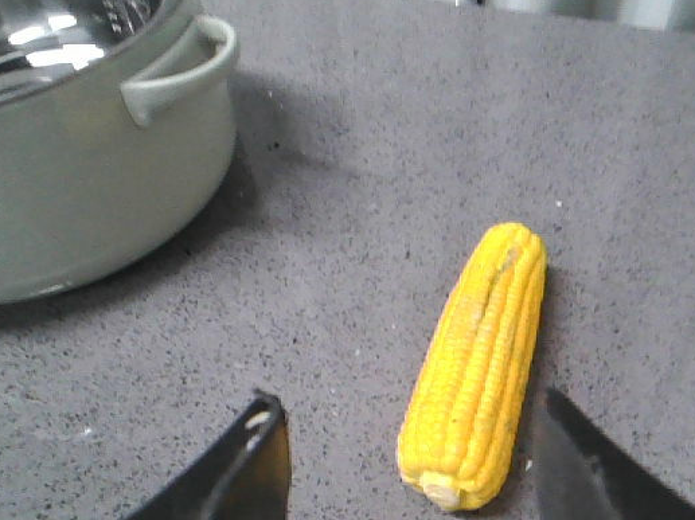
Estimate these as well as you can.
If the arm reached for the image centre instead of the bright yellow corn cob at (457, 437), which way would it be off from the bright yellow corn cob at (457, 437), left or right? left
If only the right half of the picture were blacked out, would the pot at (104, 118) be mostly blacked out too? no
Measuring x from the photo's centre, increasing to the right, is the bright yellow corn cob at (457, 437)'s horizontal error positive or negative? positive
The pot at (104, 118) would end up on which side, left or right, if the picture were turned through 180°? right
